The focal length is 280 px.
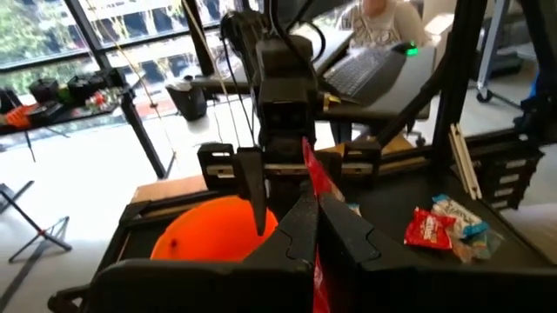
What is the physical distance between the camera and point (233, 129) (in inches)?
113.32

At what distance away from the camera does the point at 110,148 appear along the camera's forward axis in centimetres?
295.8

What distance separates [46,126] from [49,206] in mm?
988

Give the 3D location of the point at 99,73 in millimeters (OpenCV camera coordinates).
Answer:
(-1259, -597, 1936)

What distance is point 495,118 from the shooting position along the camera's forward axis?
226.0 cm

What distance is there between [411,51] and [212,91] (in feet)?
2.604

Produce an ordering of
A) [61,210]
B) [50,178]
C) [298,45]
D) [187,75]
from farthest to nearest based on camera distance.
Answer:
1. [187,75]
2. [50,178]
3. [61,210]
4. [298,45]

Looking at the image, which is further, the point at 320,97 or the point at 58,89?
the point at 58,89

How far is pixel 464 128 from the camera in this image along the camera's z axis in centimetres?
223.8

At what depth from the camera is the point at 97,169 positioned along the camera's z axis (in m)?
2.625

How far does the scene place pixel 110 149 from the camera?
293.6cm

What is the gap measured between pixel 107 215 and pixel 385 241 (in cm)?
242.0

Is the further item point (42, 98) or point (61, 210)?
point (61, 210)

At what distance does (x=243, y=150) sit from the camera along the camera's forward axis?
277mm

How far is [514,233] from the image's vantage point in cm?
47.2

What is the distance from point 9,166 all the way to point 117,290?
13.234ft

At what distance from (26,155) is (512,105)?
485.2 cm

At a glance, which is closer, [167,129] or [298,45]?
[298,45]

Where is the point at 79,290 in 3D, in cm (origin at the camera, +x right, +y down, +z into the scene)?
(-35.1, 22.9, 48.5)

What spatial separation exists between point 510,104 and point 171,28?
10.953 ft

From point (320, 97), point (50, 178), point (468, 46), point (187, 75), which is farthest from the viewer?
point (187, 75)

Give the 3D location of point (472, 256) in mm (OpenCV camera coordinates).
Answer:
(305, 154, 445)

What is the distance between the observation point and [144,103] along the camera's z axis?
3236mm
